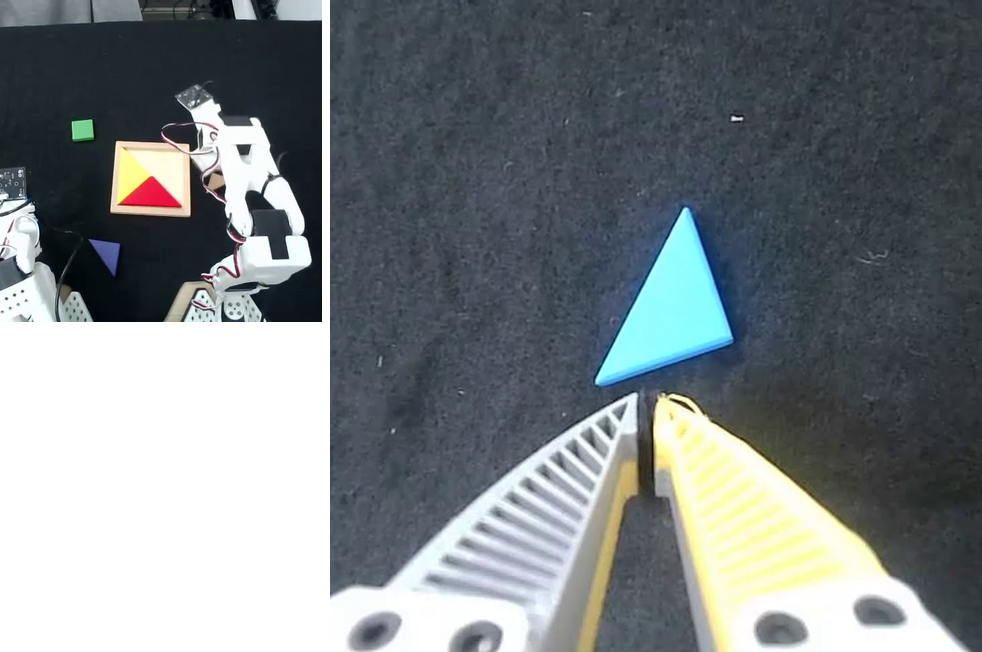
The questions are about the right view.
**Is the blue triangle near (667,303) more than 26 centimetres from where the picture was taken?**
Nope

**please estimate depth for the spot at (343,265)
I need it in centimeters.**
Approximately 17.1 centimetres

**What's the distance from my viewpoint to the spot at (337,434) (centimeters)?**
Approximately 16.4 centimetres

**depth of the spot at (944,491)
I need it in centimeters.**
Approximately 13.1 centimetres

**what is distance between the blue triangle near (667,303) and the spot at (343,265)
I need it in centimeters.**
Approximately 9.3 centimetres

